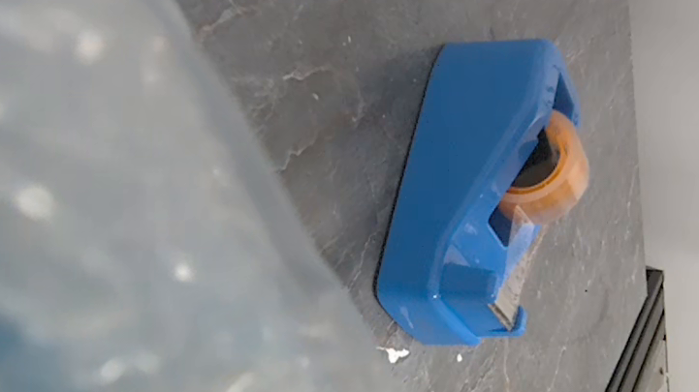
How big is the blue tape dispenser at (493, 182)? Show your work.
Actual size ~ 11.8 cm
Edge pixels: (449, 346), (533, 40)
Size in the image = sqrt((533 - 449)**2 + (346 - 40)**2) = 317 px
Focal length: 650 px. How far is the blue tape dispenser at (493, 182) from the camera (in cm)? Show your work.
Distance = focal length * actual size / size in the image = 650 * 11.8 / 317 = 24.2 cm
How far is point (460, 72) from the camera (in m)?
0.263
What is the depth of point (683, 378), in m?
0.711
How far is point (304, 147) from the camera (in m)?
0.209
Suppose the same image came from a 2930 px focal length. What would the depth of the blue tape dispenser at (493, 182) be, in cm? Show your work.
Distance = focal length * actual size / size in the image = 2930 * 11.8 / 317 = 109.1 cm
